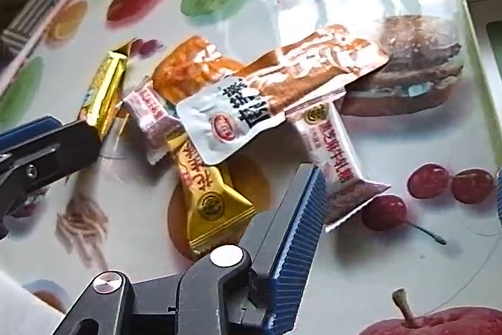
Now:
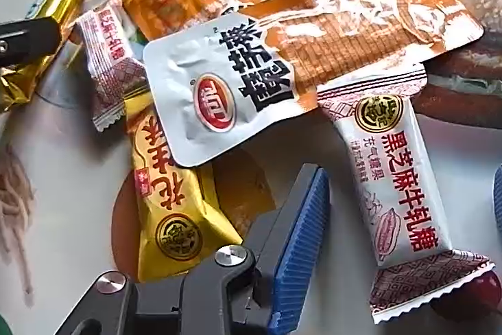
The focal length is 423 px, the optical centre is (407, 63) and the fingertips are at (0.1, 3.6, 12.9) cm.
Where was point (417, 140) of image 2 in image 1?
[338, 123]
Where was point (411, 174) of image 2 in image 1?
[335, 141]
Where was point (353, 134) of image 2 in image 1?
[303, 127]
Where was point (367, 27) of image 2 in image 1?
[311, 70]
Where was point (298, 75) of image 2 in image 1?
[271, 104]
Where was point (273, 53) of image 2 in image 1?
[255, 95]
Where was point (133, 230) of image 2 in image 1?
[182, 214]
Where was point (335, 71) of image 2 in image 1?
[293, 98]
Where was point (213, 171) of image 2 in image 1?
[228, 166]
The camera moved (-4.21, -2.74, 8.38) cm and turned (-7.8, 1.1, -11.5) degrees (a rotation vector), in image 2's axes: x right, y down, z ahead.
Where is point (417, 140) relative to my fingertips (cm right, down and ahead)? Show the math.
Match in image 1: (338, 123)
Lens distortion: small
Corrected for the turn = (338, 123) rotated by (7.8, -1.1, 11.5) degrees = (325, 50)
Shift in x = 325 − 417 = -92 px
Pixels from centre = 325 − 407 = -82 px
Depth = (focal length × move right − pixels from centre × move ahead) ÷ shift = (423 × (-4.21) − (-82) × 8.38) ÷ (-92) = (-1780.83 − (-687.16)) ÷ (-92) = -1093.67 ÷ (-92) = 11.9 cm
Right of the camera = (x − centre x) × depth ÷ focal length = (417 − 407) × 11.9 ÷ 423 = 0.3 cm
Down from the camera = (y − centre y) × depth ÷ focal length = (140 − 63) × 11.9 ÷ 423 = 2.2 cm
Offset = (right, down, depth) − fingertips = (0.3, 2.2, 11.9) − (0.1, 3.6, 12.9) = (0.2, -1.4, -1.0) cm
Between the fingers? maybe
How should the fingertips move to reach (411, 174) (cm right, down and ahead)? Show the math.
Match in image 1: (335, 141)
Lens distortion: small
Corrected for the turn = (335, 141) rotated by (7.8, -1.1, 11.5) degrees = (319, 67)
Shift in y = 67 − 174 = -107 px
Pixels from centre = 67 − 63 = 4 px
Depth = (focal length × move down − pixels from centre × move ahead) ÷ shift = (423 × (-2.74) − 4 × 8.38) ÷ (-107) = (-1159.02 − 33.52) ÷ (-107) = -1192.54 ÷ (-107) = 11.1 cm
Right of the camera = (x − centre x) × depth ÷ focal length = (411 − 407) × 11.1 ÷ 423 = 0.1 cm
Down from the camera = (y − centre y) × depth ÷ focal length = (174 − 63) × 11.1 ÷ 423 = 2.9 cm
Offset = (right, down, depth) − fingertips = (0.1, 2.9, 11.1) − (0.1, 3.6, 12.9) = (0.0, -0.7, -1.8) cm
Between the fingers? maybe
